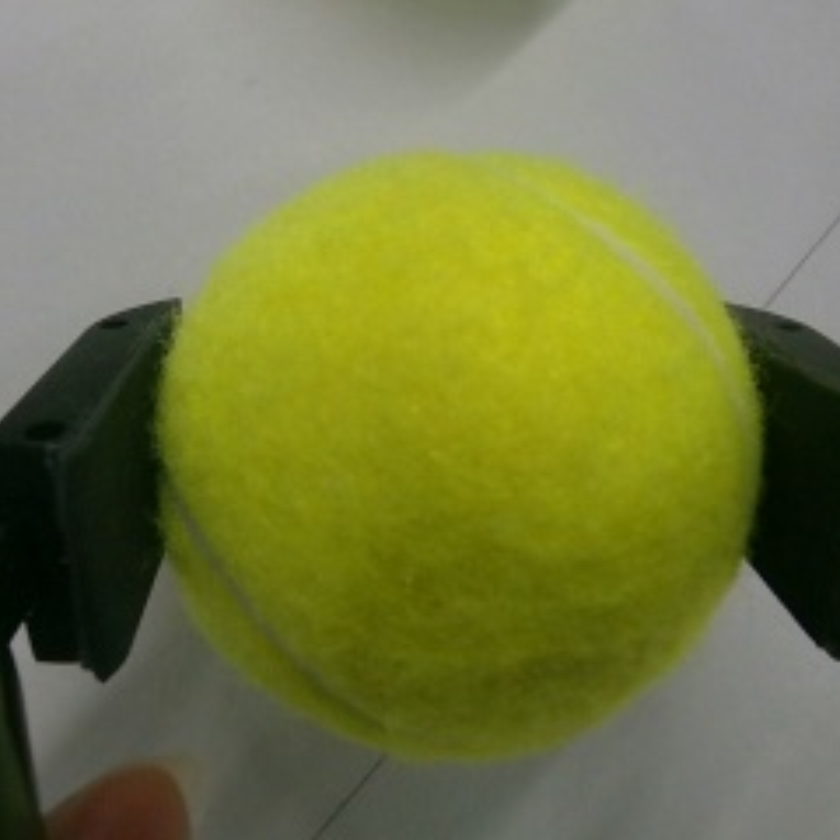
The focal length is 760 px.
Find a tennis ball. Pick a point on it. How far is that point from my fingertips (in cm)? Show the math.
Where the fingertips would meet: pixel (425, 387), depth ≈ 10.8 cm
Tennis ball: pixel (456, 425), depth ≈ 7.3 cm
Ahead = object depth - fingertip depth = 7.3 - 10.8 = -3.5 cm
Right of the fingertips ≈ 0.2 cm
Down from the fingertips ≈ 0.5 cm
Total distance = √(ahead² + right² + down²) = √((-3.5)² + 0.2² + 0.5²) = 3.5 cm
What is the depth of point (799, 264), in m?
0.151
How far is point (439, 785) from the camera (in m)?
0.112
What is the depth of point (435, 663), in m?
0.077
